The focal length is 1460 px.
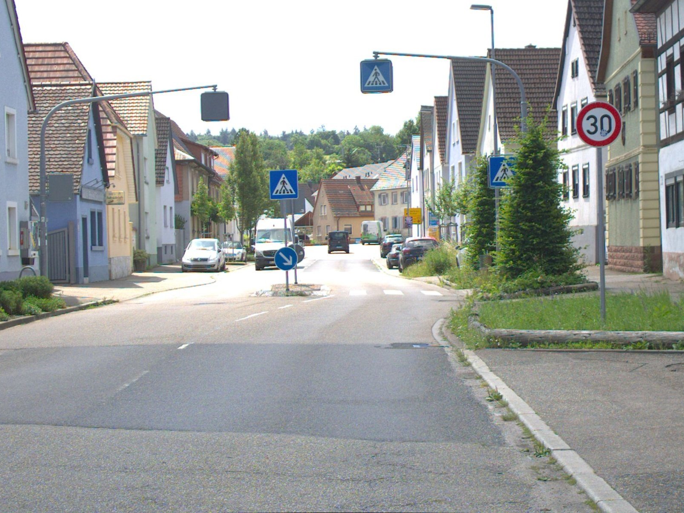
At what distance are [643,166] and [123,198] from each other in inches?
778

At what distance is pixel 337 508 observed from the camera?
824 cm

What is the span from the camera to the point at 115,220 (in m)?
53.4

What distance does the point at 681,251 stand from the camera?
1480 inches

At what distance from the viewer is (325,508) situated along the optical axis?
8.16 metres

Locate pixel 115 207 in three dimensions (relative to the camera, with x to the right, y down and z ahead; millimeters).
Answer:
(-8230, -1783, 53225)

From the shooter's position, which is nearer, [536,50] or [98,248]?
[98,248]

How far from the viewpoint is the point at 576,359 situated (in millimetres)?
17167

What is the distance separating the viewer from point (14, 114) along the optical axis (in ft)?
128

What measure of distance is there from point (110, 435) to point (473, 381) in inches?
203

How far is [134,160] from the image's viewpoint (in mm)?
61186

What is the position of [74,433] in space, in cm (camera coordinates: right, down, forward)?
(-205, 134, 1122)

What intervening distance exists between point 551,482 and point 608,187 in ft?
148

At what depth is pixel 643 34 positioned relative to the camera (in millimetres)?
43775

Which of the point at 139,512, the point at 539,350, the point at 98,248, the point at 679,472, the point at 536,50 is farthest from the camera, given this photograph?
the point at 536,50

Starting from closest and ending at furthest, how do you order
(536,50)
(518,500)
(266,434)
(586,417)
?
(518,500)
(266,434)
(586,417)
(536,50)

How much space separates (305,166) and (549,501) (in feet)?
95.3

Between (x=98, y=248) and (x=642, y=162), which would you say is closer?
(x=642, y=162)

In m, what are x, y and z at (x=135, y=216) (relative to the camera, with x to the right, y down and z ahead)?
(-8.49, -1.61, 60.12)

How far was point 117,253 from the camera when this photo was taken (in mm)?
53136

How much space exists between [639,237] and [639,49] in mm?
5759

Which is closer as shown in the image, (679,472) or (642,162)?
(679,472)

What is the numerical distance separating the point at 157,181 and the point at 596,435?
6322cm
